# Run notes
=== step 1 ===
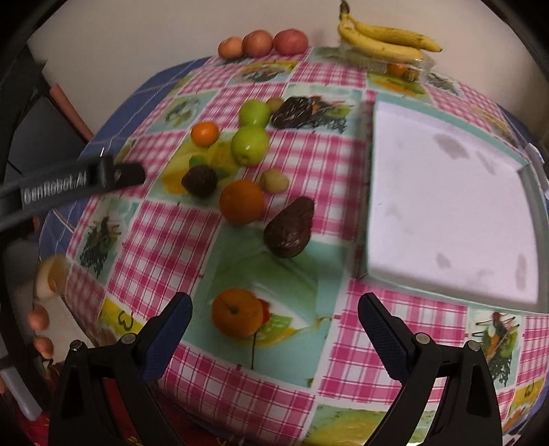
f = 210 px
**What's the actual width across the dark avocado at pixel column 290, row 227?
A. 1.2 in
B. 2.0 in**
A. 1.2 in

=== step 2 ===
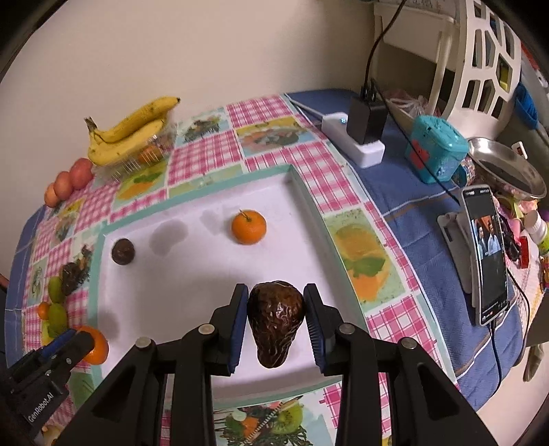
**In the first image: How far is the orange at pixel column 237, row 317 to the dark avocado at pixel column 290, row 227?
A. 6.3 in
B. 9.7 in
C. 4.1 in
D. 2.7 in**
D. 2.7 in

